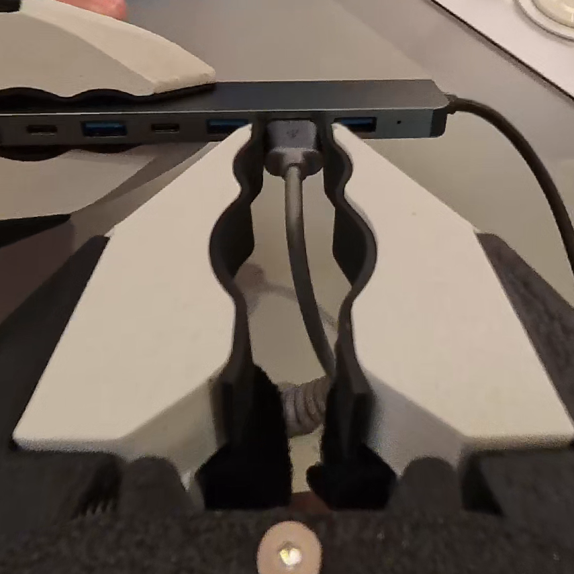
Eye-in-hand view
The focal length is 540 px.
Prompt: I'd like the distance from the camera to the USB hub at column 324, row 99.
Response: 15.6 cm.

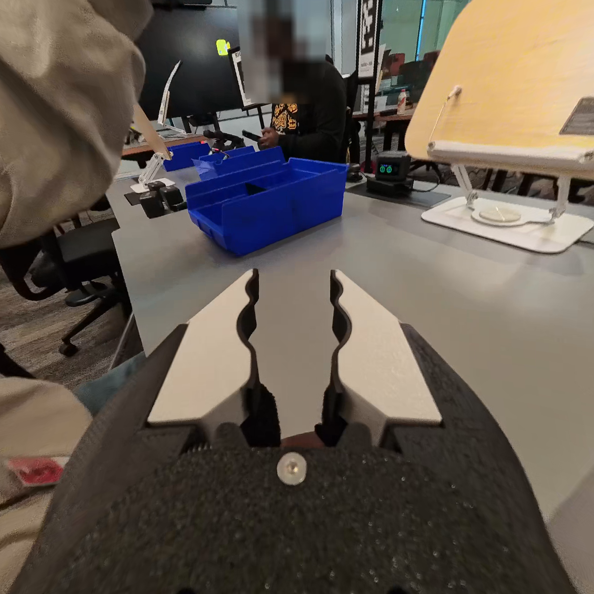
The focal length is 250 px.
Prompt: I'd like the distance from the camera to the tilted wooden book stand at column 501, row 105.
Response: 35.3 cm.

